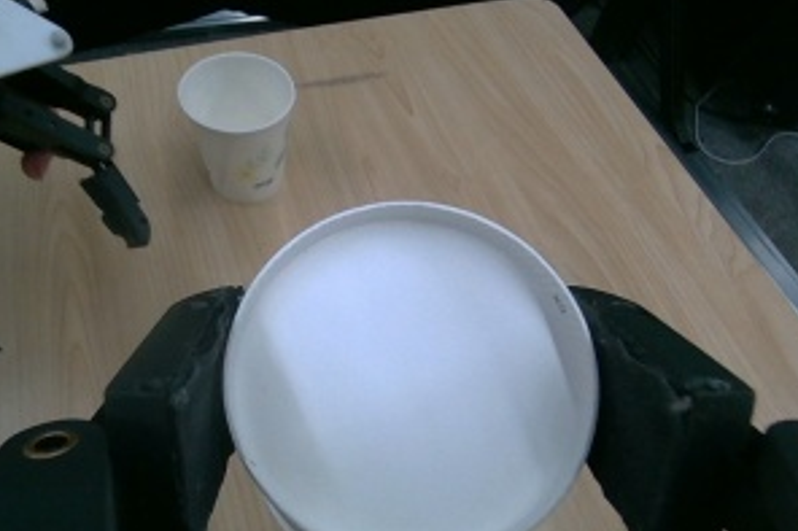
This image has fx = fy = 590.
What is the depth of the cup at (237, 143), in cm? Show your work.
True size ≈ 9.6 cm
Edge pixels: (237, 52), (237, 200)
Apparent size = 200 - 52 = 148 px
Depth = focal length × true size / apparent size = 590 × 9.6 / 148 = 38.3 cm
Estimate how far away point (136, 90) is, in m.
0.468
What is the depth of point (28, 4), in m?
0.207
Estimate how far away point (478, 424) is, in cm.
8.2
